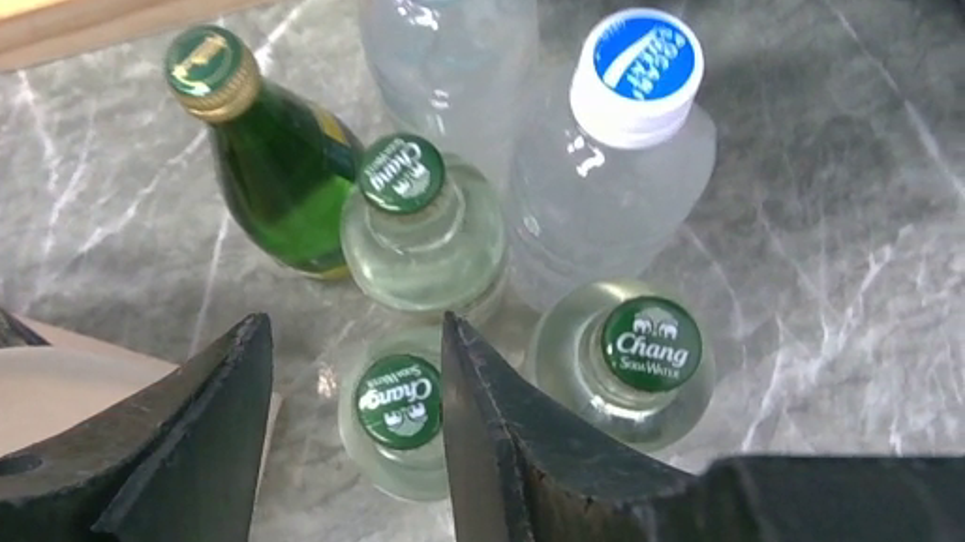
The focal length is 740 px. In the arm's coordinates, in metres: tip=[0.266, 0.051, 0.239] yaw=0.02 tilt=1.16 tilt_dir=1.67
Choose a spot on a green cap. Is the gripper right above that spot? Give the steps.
Green cap: at (398, 406)
Going straight down, the gripper lands at: (404, 370)
Gap right in the image: about -0.001 m
Gap up in the image: about -0.010 m
Image right, in the arm's axes = (cos(yaw), sin(yaw)) = (cos(0.02), sin(0.02)) = (1.000, 0.020)
Image up, in the arm's axes = (-sin(yaw), cos(yaw)) = (-0.020, 1.000)
Move = gap right * image right + gap up * image up = -0.001 * (1.000, 0.020) + (-0.010) * (-0.020, 1.000) = (-0.001, -0.010) m
New position = tip + move = (0.266, 0.051) + (-0.001, -0.010) = (0.265, 0.041) m
Length of the move = sqrt((-0.001)^2 + (-0.010)^2) = 0.010 m
Lined up (within 0.02 m)? 0.010 < 0.02, so yes
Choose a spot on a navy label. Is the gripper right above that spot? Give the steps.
Navy label: at (641, 55)
Going straight down, the gripper lands at: (404, 370)
Gap right in the image: about 0.066 m
Gap up in the image: about 0.072 m
Image right, in the arm's axes = (cos(yaw), sin(yaw)) = (cos(0.02), sin(0.02)) = (1.000, 0.020)
Image up, in the arm's axes = (-sin(yaw), cos(yaw)) = (-0.020, 1.000)
Move = gap right * image right + gap up * image up = 0.066 * (1.000, 0.020) + 0.072 * (-0.020, 1.000) = (0.065, 0.073) m
New position = tip + move = (0.266, 0.051) + (0.065, 0.073) = (0.331, 0.124) m
Length of the move = sqrt(0.065^2 + 0.073^2) = 0.098 m
Lined up (within 0.02 m)? 0.098 >= 0.02, so no
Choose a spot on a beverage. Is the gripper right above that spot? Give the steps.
Beverage: at (286, 158)
Going straight down, the gripper lands at: (404, 370)
Gap right in the image: about -0.048 m
Gap up in the image: about 0.081 m
Image right, in the arm's axes = (cos(yaw), sin(yaw)) = (cos(0.02), sin(0.02)) = (1.000, 0.020)
Image up, in the arm's axes = (-sin(yaw), cos(yaw)) = (-0.020, 1.000)
Move = gap right * image right + gap up * image up = -0.048 * (1.000, 0.020) + 0.081 * (-0.020, 1.000) = (-0.050, 0.080) m
New position = tip + move = (0.266, 0.051) + (-0.050, 0.080) = (0.216, 0.131) m
Length of the move = sqrt((-0.050)^2 + 0.080^2) = 0.094 m
Lined up (within 0.02 m)? 0.094 >= 0.02, so no
